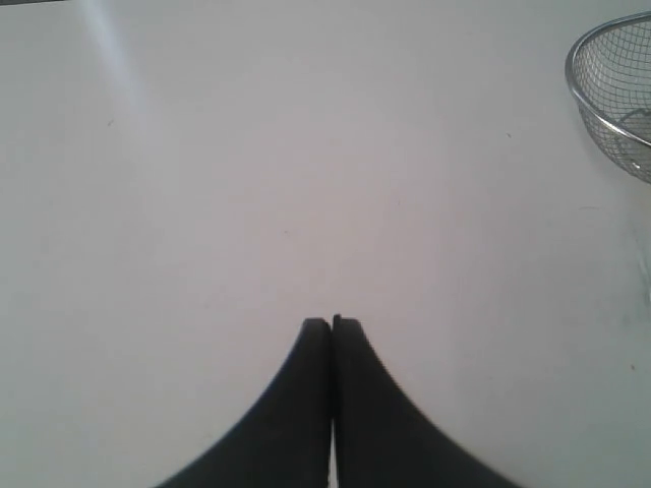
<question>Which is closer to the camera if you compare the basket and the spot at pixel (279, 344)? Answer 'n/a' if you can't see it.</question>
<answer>The spot at pixel (279, 344).</answer>
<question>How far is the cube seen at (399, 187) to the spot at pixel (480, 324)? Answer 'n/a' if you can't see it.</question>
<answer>n/a</answer>
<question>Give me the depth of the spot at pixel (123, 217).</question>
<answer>Around 15.2 in.</answer>
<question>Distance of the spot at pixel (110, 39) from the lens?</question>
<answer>Around 23.9 in.</answer>
